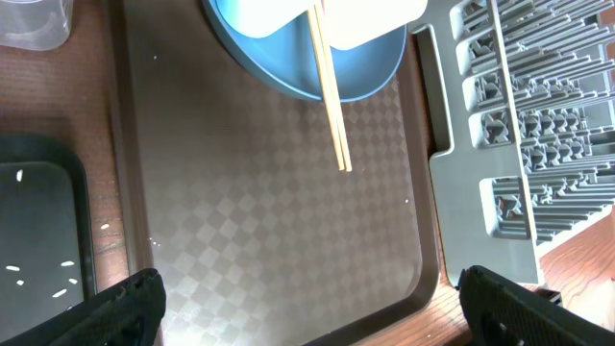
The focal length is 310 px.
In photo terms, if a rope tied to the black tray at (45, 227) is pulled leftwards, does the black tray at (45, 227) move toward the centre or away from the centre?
away from the centre

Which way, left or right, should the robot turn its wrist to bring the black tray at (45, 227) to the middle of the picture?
left

